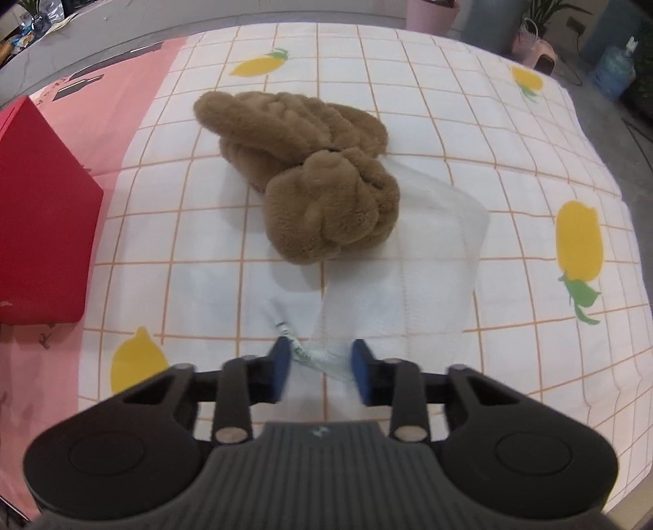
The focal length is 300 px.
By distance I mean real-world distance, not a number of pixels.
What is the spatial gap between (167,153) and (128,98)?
125 millimetres

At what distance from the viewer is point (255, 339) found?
0.164 meters

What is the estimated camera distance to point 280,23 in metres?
0.275

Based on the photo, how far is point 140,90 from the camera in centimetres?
23.7

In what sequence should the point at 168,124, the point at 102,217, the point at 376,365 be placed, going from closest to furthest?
the point at 376,365, the point at 102,217, the point at 168,124

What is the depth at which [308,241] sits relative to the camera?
14.0cm

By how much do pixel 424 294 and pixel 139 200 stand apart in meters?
0.209

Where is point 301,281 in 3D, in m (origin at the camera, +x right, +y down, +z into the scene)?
(-0.013, 0.004, 0.176)

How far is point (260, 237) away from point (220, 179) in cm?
5.6

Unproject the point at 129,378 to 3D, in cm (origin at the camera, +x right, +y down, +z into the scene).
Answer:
(-11.8, 6.3, 15.0)

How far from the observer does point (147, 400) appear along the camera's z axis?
70 millimetres

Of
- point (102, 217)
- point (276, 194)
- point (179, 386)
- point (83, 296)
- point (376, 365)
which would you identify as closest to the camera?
point (179, 386)

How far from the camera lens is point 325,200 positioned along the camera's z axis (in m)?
0.135

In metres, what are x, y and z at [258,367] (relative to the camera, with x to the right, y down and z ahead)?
(-0.022, 0.031, 0.098)

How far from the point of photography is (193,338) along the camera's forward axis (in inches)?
6.40

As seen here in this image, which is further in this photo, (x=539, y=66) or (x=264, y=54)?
(x=539, y=66)

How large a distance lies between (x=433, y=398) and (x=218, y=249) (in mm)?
148

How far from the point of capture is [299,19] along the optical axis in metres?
0.965

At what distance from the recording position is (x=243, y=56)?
25.2 centimetres

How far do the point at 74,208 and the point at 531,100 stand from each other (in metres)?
0.459

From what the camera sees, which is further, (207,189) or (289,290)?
(207,189)

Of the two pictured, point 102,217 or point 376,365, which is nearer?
point 376,365

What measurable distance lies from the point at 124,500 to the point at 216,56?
0.361 metres
